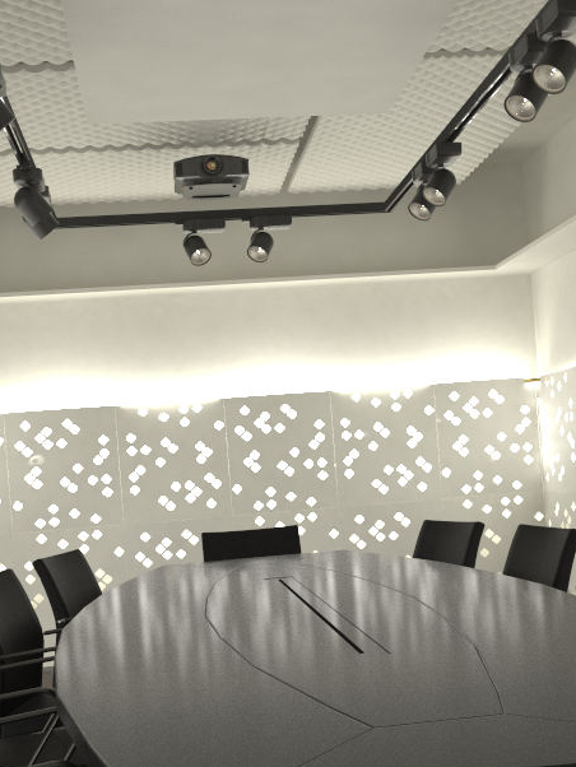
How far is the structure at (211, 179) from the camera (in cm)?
507.1
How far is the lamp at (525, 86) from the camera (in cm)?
298.5
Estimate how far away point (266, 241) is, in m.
4.72
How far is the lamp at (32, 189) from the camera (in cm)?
381.1
